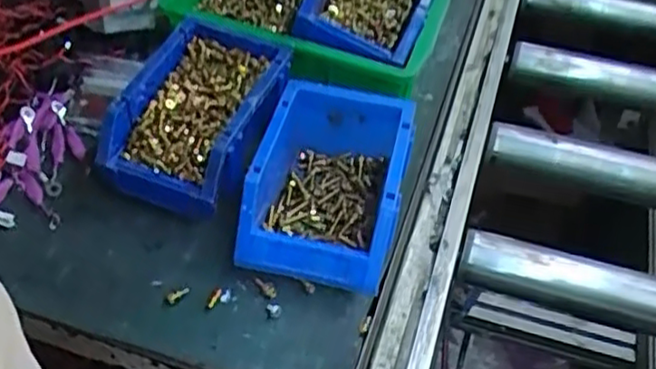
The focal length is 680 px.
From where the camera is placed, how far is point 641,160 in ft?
2.223

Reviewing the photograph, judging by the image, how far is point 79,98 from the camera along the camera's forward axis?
601mm

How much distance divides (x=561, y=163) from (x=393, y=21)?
9.35 inches

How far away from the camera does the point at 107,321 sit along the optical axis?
49.6cm

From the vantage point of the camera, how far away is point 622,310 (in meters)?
0.581

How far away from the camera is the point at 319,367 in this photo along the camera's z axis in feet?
1.520

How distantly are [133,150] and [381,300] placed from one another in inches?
8.76

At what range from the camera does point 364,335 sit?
1.592 feet

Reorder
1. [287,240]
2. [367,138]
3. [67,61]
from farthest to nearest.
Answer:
1. [67,61]
2. [367,138]
3. [287,240]

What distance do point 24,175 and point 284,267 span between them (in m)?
0.232

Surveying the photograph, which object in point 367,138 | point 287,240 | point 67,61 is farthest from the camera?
point 67,61

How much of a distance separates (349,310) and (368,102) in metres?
0.159

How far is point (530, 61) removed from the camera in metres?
0.811

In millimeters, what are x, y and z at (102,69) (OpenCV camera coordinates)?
(-208, -107, 631)

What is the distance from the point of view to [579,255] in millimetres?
597

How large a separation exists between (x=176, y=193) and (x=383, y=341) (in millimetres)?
189

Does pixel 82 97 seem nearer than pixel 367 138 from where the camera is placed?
No

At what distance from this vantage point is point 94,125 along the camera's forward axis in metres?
0.584

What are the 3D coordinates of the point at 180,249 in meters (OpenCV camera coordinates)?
(-0.112, 0.049, 0.519)

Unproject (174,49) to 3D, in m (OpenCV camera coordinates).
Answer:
(-0.127, -0.112, 0.565)

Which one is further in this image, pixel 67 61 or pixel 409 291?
pixel 67 61

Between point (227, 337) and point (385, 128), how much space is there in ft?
0.638
